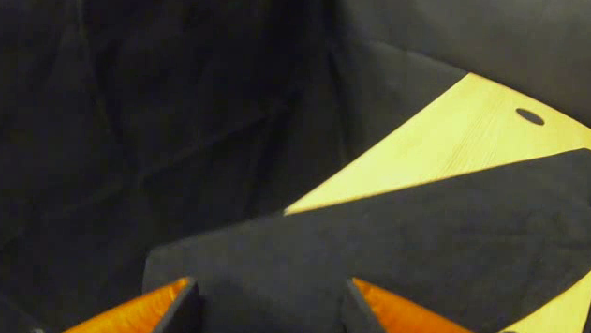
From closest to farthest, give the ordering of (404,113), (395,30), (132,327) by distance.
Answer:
(132,327) < (395,30) < (404,113)

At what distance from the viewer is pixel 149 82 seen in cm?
37.2

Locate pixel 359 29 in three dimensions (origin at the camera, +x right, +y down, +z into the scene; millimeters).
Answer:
(158, -369, 632)

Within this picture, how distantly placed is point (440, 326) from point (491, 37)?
0.629m

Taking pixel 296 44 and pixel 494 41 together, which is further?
pixel 296 44

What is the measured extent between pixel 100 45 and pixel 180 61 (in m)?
0.133

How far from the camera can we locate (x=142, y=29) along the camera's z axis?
317 millimetres

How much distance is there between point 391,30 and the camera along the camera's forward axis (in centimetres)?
58.8

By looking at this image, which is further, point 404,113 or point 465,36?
point 404,113

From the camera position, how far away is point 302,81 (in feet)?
2.235

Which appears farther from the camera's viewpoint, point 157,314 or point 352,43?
point 352,43

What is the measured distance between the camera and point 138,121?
0.389 meters

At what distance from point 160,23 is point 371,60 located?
0.506 metres

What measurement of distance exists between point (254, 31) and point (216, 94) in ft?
0.498

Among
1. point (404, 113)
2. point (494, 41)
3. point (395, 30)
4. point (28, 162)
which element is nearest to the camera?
point (28, 162)

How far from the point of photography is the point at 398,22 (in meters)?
0.566

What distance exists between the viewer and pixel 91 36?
0.866 ft

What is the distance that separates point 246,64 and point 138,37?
9.07 inches

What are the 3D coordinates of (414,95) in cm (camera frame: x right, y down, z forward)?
(29.5, -19.8, 67.2)

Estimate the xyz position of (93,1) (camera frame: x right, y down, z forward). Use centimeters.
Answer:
(-23.3, -22.5, 23.8)

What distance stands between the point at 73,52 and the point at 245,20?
11.86 inches

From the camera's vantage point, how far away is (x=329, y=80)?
2.484 ft

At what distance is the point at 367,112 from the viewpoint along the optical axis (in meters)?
0.794
